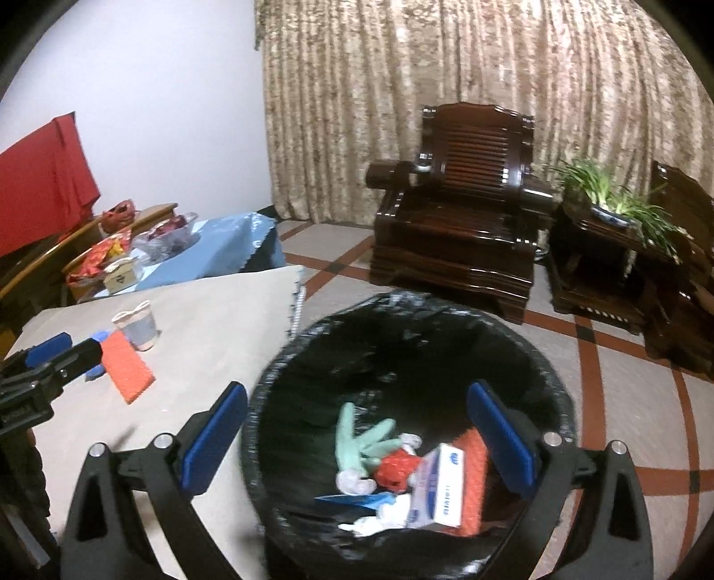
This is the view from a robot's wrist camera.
The picture puts the black-lined bin located at [554, 383] at a depth of twenty-three centimetres.
From the viewpoint of this photo, the spot at pixel [261, 198] is two hundred forty-one centimetres away.
Relative to the camera, the spot at pixel [227, 418] sits at a depth of nine centimetres.
The 3D distance between the spot at pixel [490, 475] and the black-lined bin located at [554, 383] comes to twelve centimetres.
By my estimate, the spot at pixel [428, 258] is one hundred nineteen centimetres from the camera.
